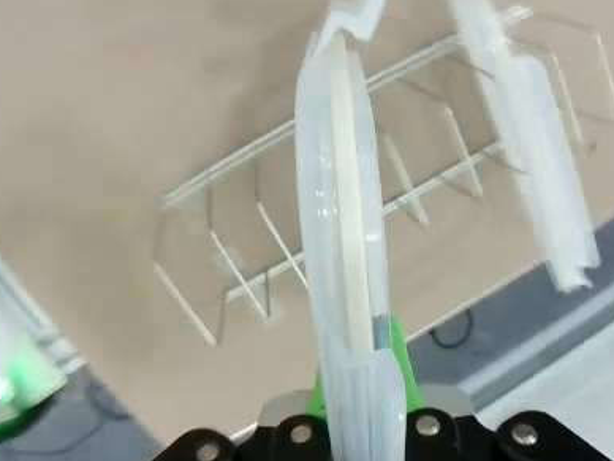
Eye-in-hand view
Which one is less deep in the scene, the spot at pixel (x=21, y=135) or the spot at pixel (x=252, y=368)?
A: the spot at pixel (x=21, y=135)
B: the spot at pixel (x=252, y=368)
A
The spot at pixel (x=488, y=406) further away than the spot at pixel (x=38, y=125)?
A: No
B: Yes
B
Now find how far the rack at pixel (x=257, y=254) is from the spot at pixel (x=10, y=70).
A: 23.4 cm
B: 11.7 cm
A
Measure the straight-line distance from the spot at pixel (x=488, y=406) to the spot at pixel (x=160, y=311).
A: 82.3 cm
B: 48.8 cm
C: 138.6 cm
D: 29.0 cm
C
